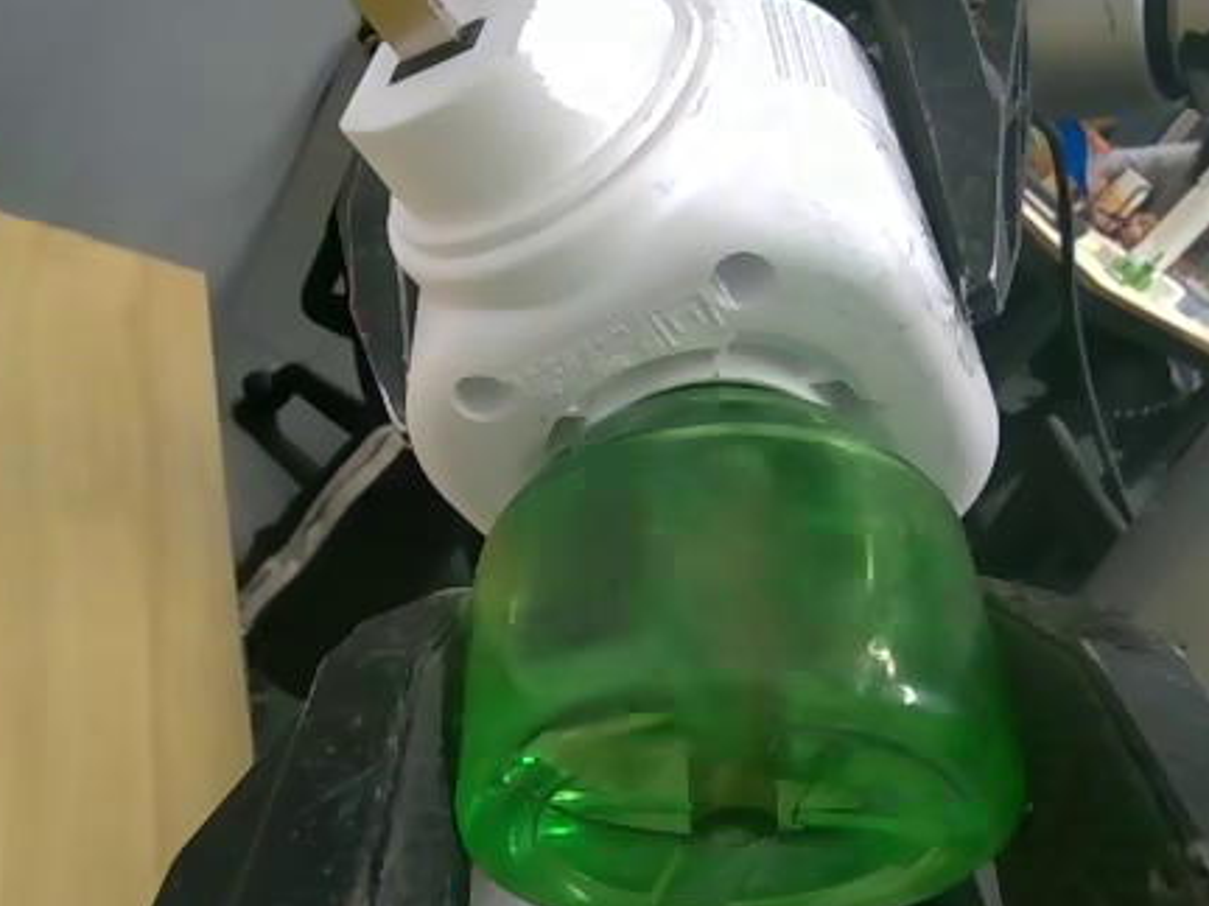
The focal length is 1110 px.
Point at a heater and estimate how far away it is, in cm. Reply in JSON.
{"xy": [659, 230], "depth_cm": 8.6}
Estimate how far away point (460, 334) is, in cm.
9.5
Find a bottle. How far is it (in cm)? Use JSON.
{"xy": [729, 706], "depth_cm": 7.3}
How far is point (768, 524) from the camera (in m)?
0.080
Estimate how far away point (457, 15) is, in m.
0.086
